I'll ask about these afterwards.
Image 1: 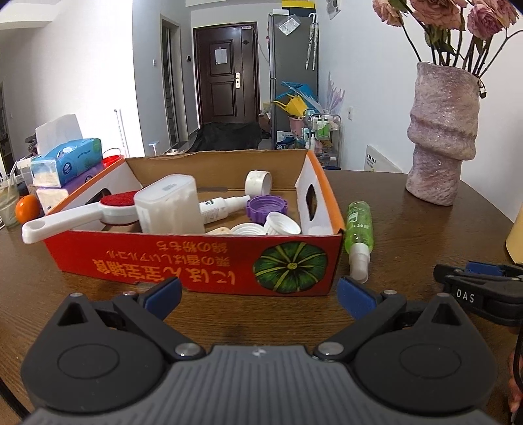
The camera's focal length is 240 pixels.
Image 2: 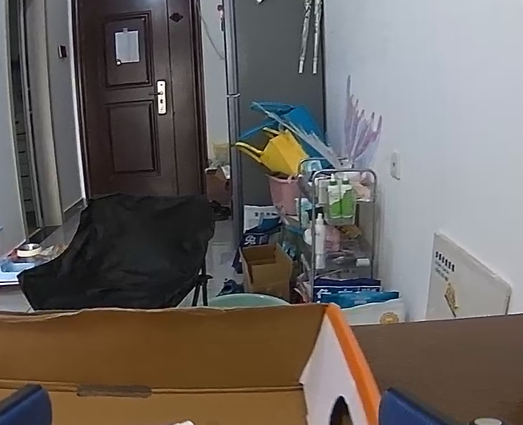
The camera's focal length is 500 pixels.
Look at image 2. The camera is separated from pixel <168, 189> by 451 cm.
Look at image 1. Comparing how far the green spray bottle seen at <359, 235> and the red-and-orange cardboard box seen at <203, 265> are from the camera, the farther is the green spray bottle.
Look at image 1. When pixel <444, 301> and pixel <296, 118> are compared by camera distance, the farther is pixel <296, 118>.
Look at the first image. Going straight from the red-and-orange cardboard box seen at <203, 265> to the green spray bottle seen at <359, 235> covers 16 cm.
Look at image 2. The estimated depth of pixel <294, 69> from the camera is 275 cm.
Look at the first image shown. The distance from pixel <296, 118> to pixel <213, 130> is 109 cm.
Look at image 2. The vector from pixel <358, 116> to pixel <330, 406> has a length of 193 cm.
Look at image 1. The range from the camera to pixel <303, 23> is 204 cm.
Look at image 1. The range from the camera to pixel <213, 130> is 157 cm.
